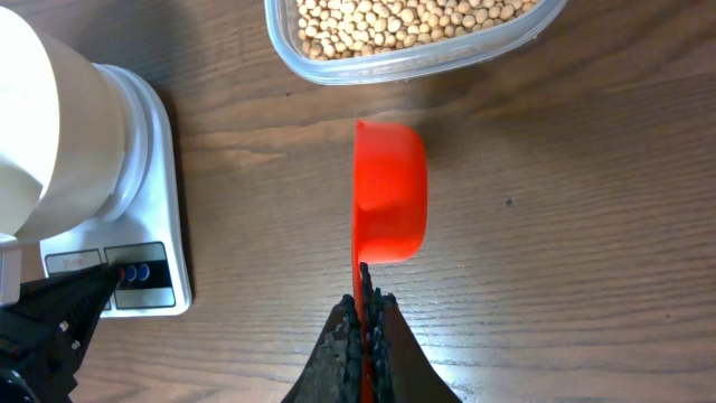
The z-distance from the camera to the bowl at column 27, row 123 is 30 cm.
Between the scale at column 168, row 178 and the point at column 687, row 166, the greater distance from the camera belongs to the scale at column 168, row 178.
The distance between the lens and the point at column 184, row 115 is 31 cm.
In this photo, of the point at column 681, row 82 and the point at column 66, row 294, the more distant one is the point at column 66, row 294.
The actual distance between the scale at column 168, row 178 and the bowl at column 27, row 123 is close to 13 cm.
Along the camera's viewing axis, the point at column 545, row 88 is 23 cm out.
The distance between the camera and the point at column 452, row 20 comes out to 20 cm.
